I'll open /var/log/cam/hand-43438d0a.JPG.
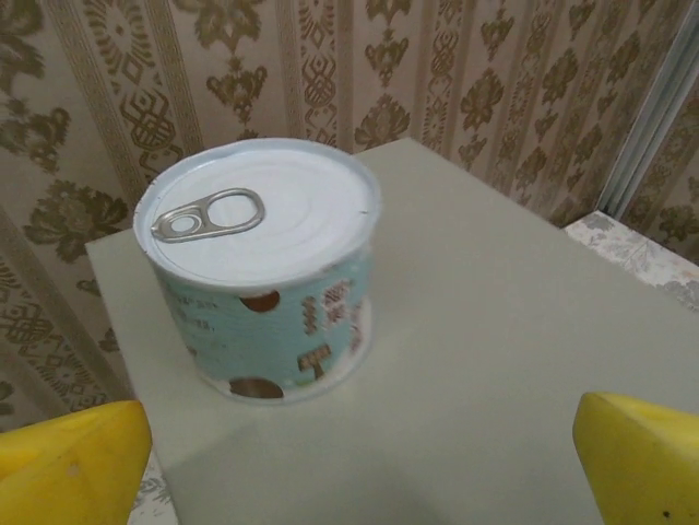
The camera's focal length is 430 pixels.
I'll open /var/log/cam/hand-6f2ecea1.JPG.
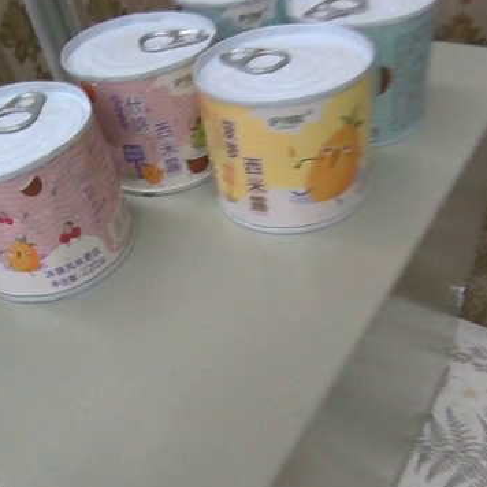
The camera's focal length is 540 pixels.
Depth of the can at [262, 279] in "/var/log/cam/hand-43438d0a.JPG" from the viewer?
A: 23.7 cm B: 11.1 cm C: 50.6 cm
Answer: B
